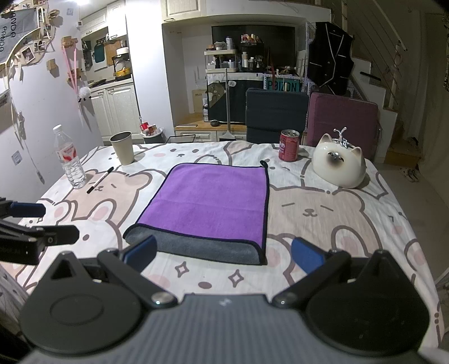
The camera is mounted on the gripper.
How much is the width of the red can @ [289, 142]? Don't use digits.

Six centimetres

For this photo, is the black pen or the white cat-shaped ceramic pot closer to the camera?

The white cat-shaped ceramic pot

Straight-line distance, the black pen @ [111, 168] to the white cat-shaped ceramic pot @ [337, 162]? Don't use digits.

Seventy-two centimetres

